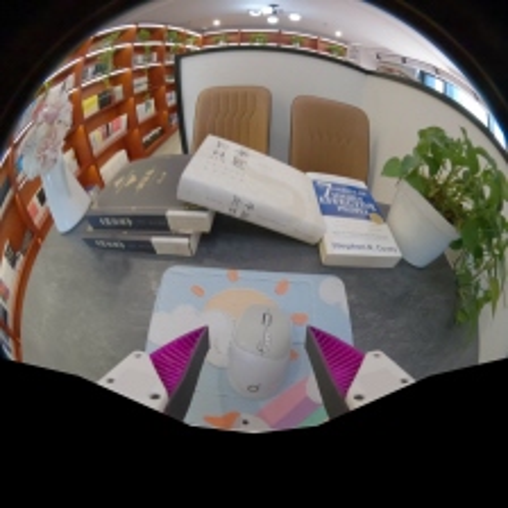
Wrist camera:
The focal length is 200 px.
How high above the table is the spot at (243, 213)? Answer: roughly 5.8 cm
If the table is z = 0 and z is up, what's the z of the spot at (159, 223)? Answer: roughly 4.7 cm
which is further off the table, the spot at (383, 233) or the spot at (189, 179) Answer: the spot at (189, 179)
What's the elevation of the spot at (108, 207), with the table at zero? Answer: roughly 6.7 cm
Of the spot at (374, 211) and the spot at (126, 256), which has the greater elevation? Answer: the spot at (374, 211)
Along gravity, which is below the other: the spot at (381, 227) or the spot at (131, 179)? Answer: the spot at (381, 227)
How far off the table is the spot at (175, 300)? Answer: roughly 0.0 cm
